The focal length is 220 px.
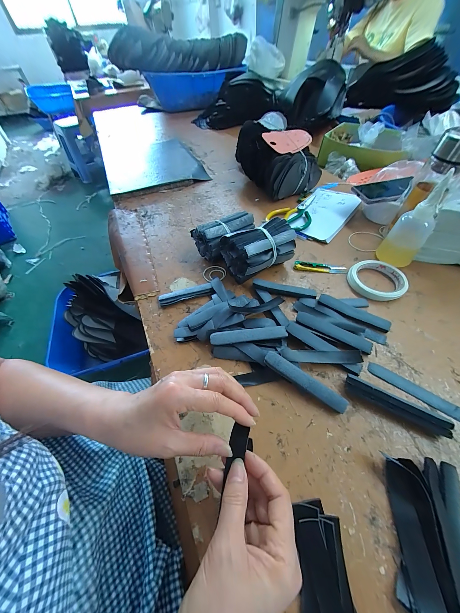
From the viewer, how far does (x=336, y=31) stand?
1114 millimetres

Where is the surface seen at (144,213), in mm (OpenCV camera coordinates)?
(-235, -256, 608)

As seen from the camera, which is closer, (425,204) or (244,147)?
(425,204)

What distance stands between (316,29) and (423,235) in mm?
1783

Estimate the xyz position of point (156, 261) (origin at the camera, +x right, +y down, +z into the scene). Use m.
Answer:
(-0.161, -0.099, 0.485)

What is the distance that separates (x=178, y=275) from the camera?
1.499 feet

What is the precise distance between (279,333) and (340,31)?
169.1 cm

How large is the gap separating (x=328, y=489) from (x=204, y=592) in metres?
0.159

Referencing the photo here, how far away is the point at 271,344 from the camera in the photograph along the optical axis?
33.5cm

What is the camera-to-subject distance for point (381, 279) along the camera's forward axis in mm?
427

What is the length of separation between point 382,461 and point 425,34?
1.866 metres

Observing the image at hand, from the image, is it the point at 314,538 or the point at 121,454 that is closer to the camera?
the point at 314,538

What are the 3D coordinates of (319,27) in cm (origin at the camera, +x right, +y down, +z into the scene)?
(52.6, -164.2, 129.8)

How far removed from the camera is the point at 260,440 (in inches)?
10.80

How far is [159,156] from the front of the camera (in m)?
0.832

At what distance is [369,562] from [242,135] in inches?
33.09

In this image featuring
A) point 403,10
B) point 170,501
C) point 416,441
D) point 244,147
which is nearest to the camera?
point 416,441

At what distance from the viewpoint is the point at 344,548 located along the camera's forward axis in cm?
21.6

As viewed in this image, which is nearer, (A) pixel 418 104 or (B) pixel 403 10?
(A) pixel 418 104

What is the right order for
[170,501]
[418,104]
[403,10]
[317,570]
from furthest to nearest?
1. [403,10]
2. [418,104]
3. [170,501]
4. [317,570]

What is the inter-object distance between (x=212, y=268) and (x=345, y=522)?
0.411m

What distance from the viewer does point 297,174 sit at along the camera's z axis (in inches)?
22.55

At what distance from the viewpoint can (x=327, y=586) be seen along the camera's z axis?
19.8 cm
